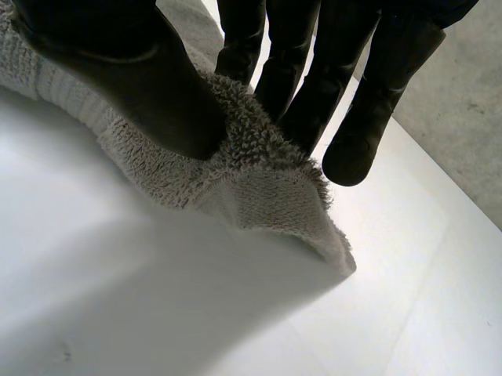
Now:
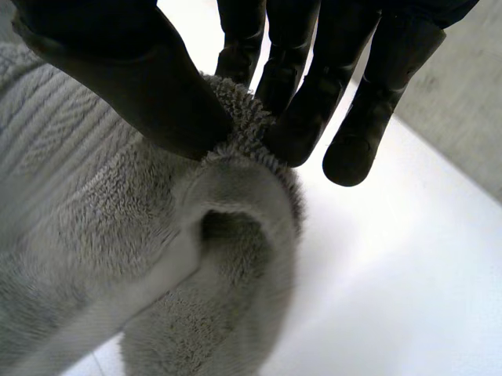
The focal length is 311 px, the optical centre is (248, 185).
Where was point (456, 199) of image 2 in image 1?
[389, 132]
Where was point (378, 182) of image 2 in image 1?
hidden
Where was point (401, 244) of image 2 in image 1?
hidden
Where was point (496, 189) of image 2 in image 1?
[419, 134]
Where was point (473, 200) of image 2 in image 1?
[401, 137]
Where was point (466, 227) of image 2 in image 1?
[393, 148]
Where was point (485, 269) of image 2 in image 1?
[403, 171]
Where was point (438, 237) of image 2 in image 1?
hidden
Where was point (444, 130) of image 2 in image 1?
hidden
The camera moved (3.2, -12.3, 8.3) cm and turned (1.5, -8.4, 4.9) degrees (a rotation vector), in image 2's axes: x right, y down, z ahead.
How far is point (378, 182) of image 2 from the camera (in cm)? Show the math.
Match in image 1: hidden, so can't triangulate
Estimated depth ≈ 37.2 cm
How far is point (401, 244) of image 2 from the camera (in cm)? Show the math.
Match in image 1: hidden, so can't triangulate
Estimated depth ≈ 31.0 cm
